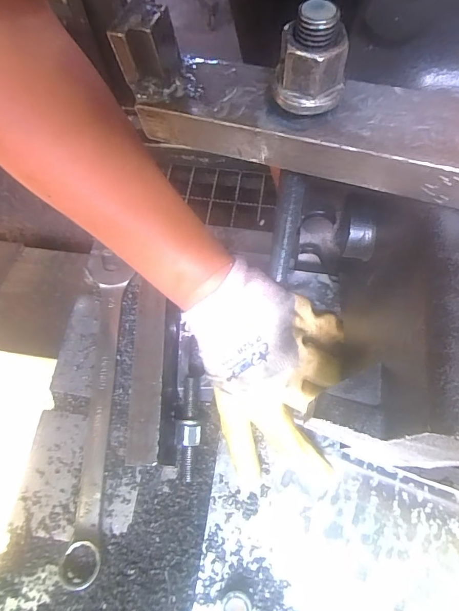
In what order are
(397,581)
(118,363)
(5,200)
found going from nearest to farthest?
(397,581) → (118,363) → (5,200)

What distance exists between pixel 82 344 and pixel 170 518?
0.189m

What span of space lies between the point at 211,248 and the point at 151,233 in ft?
0.157

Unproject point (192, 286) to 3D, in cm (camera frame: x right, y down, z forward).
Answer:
(-2.9, -1.5, 31.4)

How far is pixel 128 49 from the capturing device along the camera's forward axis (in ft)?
0.586

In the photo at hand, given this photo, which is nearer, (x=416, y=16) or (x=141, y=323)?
(x=416, y=16)

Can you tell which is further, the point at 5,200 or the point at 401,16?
the point at 5,200

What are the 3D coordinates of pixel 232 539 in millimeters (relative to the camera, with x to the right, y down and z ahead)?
(2, 179, 307)

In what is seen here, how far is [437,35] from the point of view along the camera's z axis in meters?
0.185

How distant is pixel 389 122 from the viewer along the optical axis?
171 mm

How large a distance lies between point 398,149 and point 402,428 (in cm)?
11.8

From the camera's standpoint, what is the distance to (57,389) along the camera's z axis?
0.399 metres

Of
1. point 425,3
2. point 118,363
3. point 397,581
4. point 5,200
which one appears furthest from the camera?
point 5,200

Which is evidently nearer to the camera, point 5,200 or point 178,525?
point 178,525

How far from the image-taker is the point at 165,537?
334mm

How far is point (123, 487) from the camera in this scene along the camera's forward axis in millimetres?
363

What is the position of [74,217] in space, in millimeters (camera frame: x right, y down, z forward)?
(-112, -64, 290)

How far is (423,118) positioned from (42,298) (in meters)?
0.817

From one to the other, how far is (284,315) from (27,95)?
223 millimetres

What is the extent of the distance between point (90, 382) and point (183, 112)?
293mm

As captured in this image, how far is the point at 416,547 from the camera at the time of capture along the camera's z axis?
11.88 inches

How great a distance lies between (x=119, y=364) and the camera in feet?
1.320

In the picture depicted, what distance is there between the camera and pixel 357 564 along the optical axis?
29.7cm
